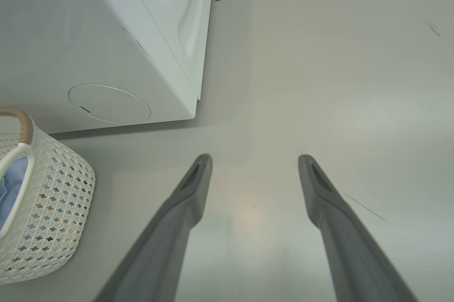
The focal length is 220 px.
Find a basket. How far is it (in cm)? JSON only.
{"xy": [18, 255], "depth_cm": 25.0}
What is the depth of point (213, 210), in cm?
33.9
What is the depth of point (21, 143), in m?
0.249
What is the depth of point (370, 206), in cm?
30.2
